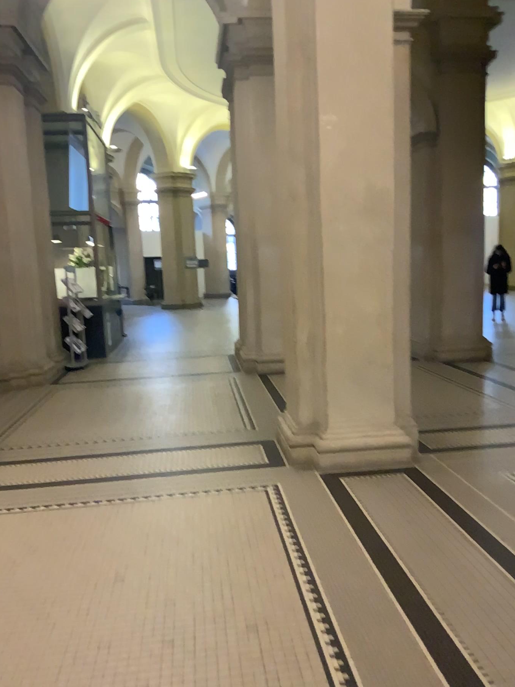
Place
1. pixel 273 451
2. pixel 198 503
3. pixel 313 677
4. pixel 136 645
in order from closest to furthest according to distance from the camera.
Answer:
pixel 313 677
pixel 136 645
pixel 198 503
pixel 273 451

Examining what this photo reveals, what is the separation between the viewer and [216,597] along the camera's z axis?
9.13 feet

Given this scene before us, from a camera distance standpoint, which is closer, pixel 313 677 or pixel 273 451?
pixel 313 677

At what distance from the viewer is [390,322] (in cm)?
443

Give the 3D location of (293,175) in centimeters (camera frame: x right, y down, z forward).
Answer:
(27, -124, 450)

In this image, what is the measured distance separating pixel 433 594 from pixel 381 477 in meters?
1.53

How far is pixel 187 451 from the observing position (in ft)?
16.3

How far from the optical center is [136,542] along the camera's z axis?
339cm

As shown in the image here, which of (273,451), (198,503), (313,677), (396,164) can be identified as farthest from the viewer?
(273,451)

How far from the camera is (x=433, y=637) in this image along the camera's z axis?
244 centimetres

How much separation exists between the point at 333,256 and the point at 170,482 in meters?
1.98

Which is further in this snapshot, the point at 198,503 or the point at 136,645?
the point at 198,503

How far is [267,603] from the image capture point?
2.72 metres

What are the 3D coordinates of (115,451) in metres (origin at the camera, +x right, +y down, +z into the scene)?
(-1.16, 0.88, 4.98)

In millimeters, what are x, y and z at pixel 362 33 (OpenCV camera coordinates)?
(709, -2102, 4110)

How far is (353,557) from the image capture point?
3.11 metres

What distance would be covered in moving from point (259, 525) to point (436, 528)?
39.5 inches

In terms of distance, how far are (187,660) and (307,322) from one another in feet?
8.77

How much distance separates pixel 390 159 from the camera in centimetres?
429

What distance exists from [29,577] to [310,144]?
127 inches

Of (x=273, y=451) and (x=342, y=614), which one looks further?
(x=273, y=451)

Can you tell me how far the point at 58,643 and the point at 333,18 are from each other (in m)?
4.02

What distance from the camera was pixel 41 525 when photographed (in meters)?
3.71
